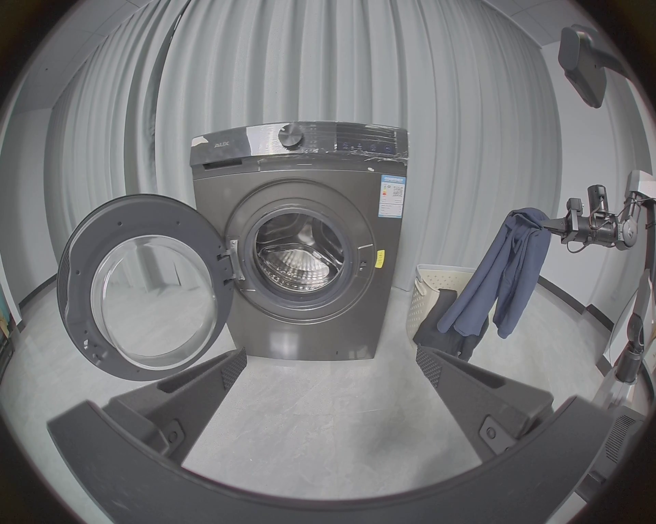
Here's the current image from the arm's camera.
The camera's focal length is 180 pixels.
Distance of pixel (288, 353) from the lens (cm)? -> I'd estimate 66.4cm.
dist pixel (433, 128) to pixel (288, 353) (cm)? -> They're about 136.4cm apart.
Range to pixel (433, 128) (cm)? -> It's roughly 75.9cm from the lens.
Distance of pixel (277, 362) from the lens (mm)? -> Close to 684mm.
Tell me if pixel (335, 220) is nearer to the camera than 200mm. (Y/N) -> N
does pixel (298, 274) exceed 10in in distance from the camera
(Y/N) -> Y
